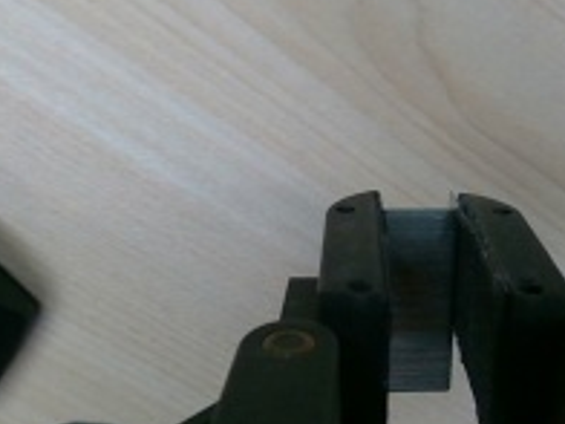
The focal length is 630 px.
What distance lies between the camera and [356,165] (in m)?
0.143

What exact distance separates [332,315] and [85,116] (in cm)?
9.9

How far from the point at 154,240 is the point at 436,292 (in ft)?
0.267

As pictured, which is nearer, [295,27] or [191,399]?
[295,27]

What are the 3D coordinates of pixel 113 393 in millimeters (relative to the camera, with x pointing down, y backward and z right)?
(47, -169, -43)

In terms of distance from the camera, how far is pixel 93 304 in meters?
0.163

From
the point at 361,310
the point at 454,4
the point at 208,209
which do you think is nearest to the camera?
the point at 361,310

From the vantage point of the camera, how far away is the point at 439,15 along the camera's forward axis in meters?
0.131

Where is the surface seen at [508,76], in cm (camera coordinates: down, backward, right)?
(-3.0, -13.2, 5.0)

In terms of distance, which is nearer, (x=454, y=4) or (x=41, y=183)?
(x=454, y=4)

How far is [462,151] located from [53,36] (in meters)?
0.095

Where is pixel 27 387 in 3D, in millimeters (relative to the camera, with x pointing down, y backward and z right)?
(46, -172, -65)

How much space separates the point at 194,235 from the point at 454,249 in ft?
0.249

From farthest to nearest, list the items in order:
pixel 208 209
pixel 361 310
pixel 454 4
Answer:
pixel 208 209, pixel 454 4, pixel 361 310

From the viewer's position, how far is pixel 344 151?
142mm

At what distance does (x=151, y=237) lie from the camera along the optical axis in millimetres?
156

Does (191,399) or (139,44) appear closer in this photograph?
(139,44)

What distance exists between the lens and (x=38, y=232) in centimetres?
16.0

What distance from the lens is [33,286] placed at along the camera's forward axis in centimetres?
16.4

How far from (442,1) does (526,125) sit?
0.033 meters

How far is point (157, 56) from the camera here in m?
0.144

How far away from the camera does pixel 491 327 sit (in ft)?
0.238

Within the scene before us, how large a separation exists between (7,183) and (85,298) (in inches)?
1.30
